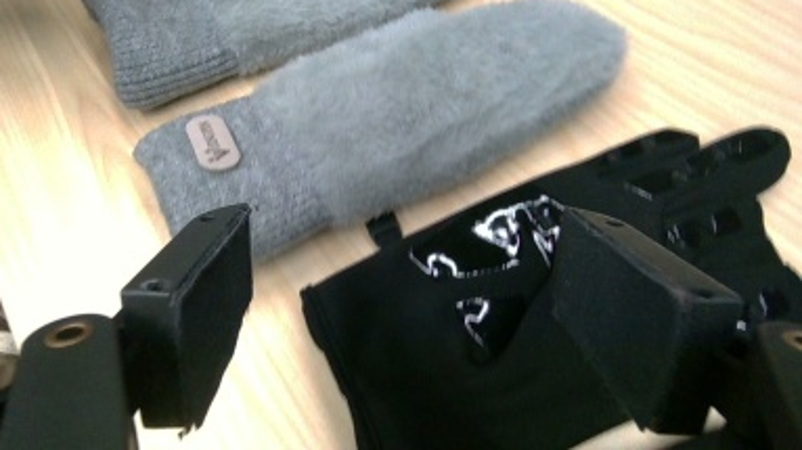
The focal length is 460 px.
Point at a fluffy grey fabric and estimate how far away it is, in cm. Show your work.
Pixel: (386, 116)
Edge pixels: (164, 207), (615, 25)
Size in the image = √((615 − 164)² + (207 − 25)²) = 486 px
Physical size ≈ 21.3 cm
Depth = focal length × physical size / size in the image = 460 × 21.3 / 486 = 20.2 cm
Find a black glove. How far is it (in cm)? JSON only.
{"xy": [463, 373], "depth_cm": 16.1}
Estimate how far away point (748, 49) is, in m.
0.240
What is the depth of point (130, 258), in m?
0.203
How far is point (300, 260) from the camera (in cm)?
19.9
